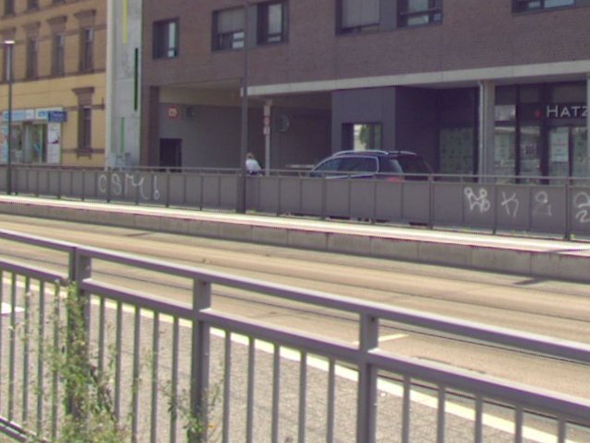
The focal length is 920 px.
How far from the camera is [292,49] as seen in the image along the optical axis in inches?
1323

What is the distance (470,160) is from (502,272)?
60.2 feet

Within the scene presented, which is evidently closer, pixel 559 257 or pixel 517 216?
pixel 559 257

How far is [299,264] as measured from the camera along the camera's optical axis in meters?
13.5

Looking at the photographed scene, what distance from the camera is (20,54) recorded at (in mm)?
51683

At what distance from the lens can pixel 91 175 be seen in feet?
150

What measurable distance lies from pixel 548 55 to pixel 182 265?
1542cm

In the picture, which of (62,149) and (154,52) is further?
(62,149)

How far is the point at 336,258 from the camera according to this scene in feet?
46.6

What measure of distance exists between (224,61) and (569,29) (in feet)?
53.4

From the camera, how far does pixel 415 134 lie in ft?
101

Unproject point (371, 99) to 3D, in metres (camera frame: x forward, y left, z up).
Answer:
(30.73, -2.59, 4.02)

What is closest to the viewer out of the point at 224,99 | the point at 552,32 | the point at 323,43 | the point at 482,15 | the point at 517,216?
the point at 517,216

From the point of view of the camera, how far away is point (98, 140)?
149 feet

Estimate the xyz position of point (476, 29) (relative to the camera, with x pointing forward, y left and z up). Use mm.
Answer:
(27072, -5484, 5622)

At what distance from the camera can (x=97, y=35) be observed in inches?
1776

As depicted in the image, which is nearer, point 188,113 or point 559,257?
point 559,257

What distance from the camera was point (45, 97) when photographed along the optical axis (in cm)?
4947

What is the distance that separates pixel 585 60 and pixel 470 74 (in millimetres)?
3981

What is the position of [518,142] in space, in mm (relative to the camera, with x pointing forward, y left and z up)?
(28526, -7095, 2406)

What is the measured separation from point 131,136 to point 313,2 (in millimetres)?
13885

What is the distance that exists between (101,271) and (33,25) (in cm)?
4068

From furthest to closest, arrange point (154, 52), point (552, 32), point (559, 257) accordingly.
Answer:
point (154, 52) → point (552, 32) → point (559, 257)
